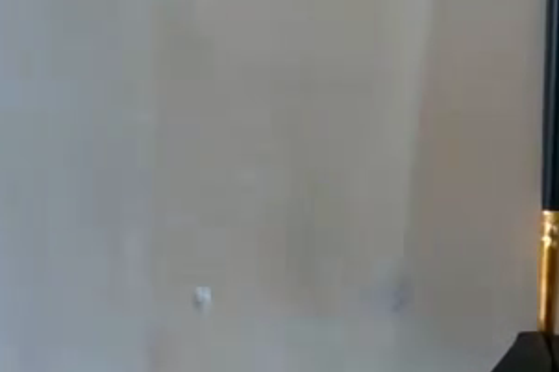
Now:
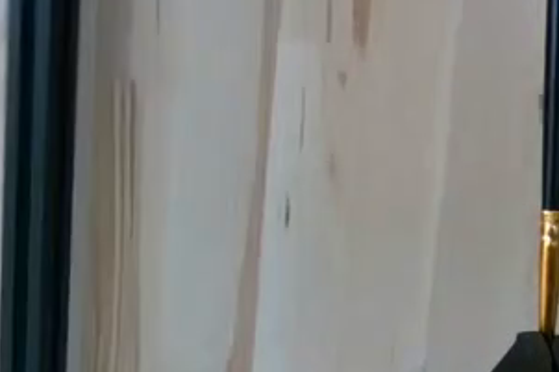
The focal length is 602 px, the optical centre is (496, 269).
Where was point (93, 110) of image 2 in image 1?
out of view
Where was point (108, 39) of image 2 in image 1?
out of view
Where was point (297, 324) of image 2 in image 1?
[7, 151]
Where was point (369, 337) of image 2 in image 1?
[233, 193]
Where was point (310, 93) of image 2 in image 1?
out of view
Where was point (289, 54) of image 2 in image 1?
out of view
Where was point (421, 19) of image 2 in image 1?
out of view
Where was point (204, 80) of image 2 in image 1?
out of view
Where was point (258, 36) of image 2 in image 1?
out of view
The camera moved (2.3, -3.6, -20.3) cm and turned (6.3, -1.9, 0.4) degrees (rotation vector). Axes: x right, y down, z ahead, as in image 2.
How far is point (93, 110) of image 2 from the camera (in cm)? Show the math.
Same point in image 1: out of view, so can't triangulate
Depth by eye ≈ 29.3 cm
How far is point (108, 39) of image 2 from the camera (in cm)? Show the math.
Same point in image 1: out of view, so can't triangulate
Depth by eye ≈ 28.9 cm
